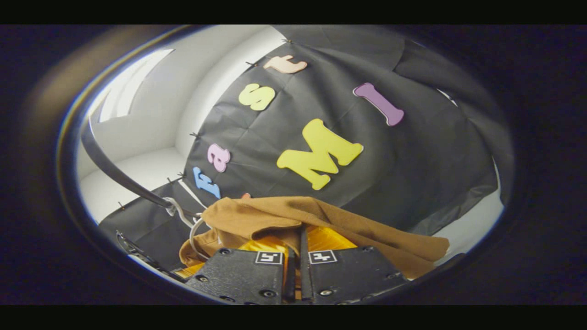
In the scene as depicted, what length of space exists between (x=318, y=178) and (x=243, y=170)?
1.945ft

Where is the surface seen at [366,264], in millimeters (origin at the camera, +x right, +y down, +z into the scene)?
(42, 53, 62)

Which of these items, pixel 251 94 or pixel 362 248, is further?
pixel 251 94

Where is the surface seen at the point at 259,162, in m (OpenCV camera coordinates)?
(-0.202, -0.130, 1.017)

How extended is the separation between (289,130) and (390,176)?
61.1cm

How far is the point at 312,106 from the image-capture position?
678mm

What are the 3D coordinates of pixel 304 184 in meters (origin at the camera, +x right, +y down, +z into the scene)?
(0.094, 0.037, 0.914)

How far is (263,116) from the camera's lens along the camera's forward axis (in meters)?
0.84

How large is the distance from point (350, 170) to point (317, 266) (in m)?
0.75

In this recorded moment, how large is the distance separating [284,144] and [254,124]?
26.4cm

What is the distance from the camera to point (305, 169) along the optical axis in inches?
33.84

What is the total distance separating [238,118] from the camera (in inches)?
37.11

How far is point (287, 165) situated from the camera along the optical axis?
0.91 metres

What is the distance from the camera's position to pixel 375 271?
0.178ft

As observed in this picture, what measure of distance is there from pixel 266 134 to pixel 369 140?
591 mm

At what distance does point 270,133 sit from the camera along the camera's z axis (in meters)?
0.87

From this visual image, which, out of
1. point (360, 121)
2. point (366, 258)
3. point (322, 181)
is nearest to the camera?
point (366, 258)

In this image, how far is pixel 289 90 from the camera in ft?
2.28

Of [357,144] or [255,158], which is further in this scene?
[255,158]

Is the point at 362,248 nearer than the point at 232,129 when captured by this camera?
Yes

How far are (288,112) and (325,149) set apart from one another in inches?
12.15

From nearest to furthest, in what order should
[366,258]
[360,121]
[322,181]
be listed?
[366,258]
[360,121]
[322,181]

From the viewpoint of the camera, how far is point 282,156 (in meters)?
0.89
